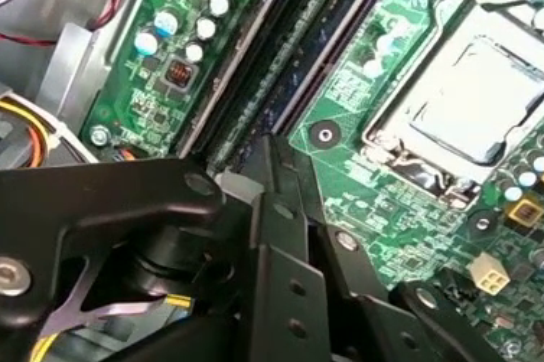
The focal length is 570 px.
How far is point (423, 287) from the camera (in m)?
0.129
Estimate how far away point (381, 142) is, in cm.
21.2
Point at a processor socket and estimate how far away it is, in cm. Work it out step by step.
Pixel: (488, 75)
Endpoints: (425, 189), (526, 2)
Size in pixels = sqrt((526 - 425)**2 + (189 - 2)**2) = 213 px
Physical size ~ 7.2 cm
Depth = focal length * physical size / size in pixels = 570 * 7.2 / 213 = 19.3 cm
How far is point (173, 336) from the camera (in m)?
0.084
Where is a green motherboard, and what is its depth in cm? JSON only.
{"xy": [498, 133], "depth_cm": 20.3}
